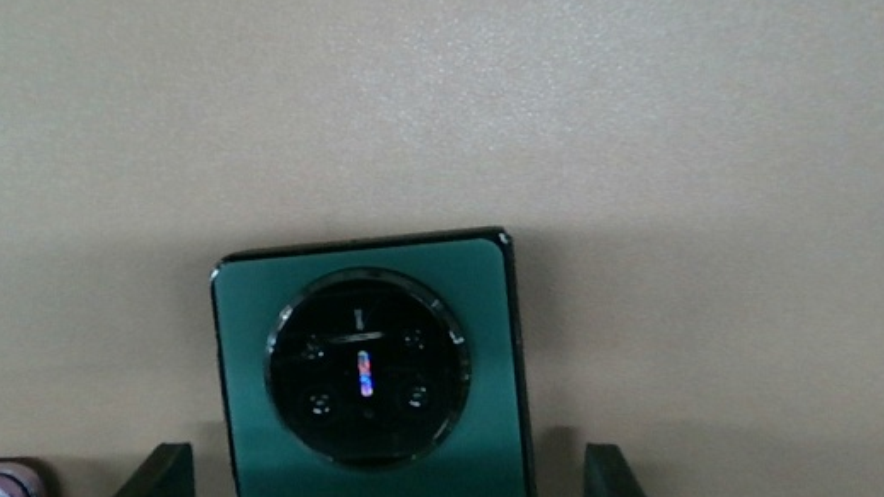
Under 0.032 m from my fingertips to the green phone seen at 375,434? yes
